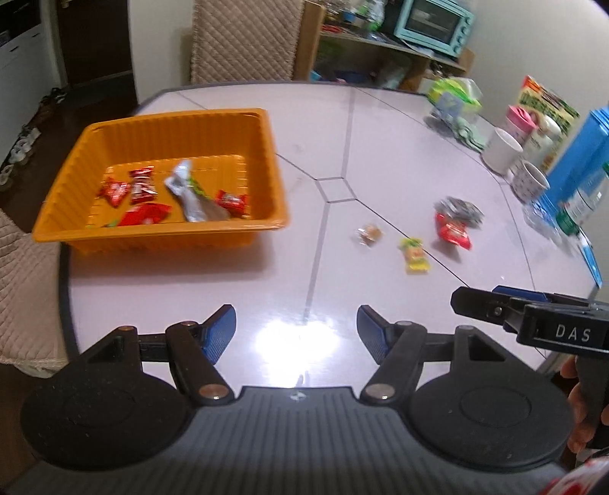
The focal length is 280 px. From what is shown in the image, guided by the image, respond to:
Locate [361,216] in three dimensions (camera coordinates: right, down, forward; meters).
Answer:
(0.087, -0.033, 0.374)

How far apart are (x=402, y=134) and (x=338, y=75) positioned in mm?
948

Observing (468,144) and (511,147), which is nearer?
(511,147)

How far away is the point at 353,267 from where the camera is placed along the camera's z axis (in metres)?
0.324

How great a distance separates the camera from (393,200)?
15.96 inches

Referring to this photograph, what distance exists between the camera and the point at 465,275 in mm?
345

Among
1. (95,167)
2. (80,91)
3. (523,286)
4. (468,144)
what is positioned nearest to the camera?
(95,167)

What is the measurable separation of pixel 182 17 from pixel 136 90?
45.3 cm

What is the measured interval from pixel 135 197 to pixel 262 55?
100.0 centimetres

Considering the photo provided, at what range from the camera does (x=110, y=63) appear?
75.29 inches

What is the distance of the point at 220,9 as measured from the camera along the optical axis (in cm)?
79.8

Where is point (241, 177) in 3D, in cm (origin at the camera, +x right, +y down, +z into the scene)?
(-7.5, -8.6, 37.6)

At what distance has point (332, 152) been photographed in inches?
17.71

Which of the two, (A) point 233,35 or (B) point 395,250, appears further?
(A) point 233,35

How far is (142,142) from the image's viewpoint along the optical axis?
1.151ft

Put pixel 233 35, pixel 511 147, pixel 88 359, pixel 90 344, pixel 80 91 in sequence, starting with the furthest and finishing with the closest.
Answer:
pixel 80 91 > pixel 233 35 > pixel 511 147 > pixel 90 344 > pixel 88 359

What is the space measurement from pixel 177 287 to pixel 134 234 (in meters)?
0.077

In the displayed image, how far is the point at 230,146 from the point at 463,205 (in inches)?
14.52

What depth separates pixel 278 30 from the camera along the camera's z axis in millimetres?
934

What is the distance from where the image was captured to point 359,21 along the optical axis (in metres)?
0.921

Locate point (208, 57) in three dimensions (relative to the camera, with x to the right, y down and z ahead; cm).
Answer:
(-36.0, -74.3, 93.7)

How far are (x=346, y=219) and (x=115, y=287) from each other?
29.4 centimetres

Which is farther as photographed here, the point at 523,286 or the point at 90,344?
the point at 523,286
